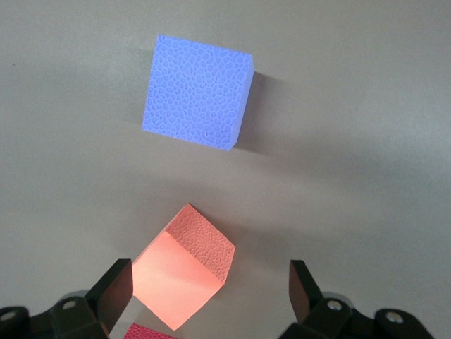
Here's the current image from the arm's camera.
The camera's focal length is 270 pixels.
Does the direction the gripper faces take it within 0.009m of the orange block?
A) No
B) Yes
Answer: A) No
Report the distance the purple-blue cube lies ahead of the fingertips along the gripper's heading.
A) 0.014m
B) 0.027m
Answer: A) 0.014m
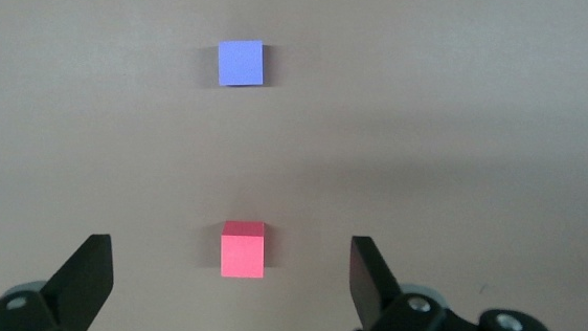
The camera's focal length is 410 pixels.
Report the distance the purple-blue cube at x=242, y=62 lies ahead of the fingertips along the gripper's heading.
A) 0.645m
B) 0.405m
C) 1.029m
Answer: B) 0.405m
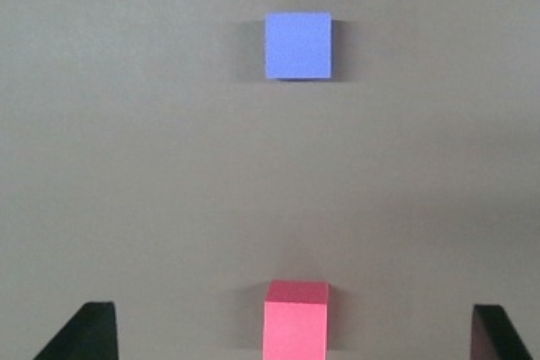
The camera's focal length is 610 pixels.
Report the distance the red-pink cube lies ahead of the fingertips along the gripper's heading.
A) 0.097m
B) 0.250m
C) 0.156m
D) 0.403m
Answer: D) 0.403m
